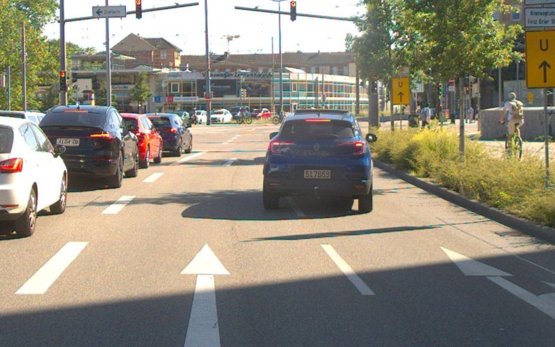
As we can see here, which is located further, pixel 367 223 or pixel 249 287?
pixel 367 223

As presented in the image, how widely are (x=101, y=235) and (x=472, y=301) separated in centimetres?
517

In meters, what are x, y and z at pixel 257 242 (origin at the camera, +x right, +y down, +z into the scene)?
(-0.24, 0.80, 10.69)

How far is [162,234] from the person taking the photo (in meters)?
11.3

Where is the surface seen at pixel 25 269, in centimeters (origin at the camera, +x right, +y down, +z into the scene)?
(-248, 91, 856)

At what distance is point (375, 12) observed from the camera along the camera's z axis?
103 feet

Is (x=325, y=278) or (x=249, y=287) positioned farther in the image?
(x=325, y=278)

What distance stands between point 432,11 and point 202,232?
10.6 meters

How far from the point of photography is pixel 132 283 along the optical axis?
8.04 m

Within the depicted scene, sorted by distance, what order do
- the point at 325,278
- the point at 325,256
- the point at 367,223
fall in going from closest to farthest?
the point at 325,278
the point at 325,256
the point at 367,223

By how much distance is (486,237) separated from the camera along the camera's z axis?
38.1ft

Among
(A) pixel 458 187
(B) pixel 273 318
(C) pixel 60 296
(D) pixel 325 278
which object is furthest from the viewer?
(A) pixel 458 187

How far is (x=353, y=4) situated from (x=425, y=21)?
11869mm

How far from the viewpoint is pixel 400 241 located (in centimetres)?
1113

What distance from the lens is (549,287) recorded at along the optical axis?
27.2 feet

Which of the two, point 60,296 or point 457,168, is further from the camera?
point 457,168

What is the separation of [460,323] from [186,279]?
8.52 feet

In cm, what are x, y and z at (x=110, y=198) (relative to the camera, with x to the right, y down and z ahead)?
(-296, 43, 1542)

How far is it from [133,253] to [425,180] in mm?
10653

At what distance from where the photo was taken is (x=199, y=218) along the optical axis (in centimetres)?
1287

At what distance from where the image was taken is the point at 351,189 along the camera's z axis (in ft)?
45.2

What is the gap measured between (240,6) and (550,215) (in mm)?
27857

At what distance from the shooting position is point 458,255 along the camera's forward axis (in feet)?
33.1
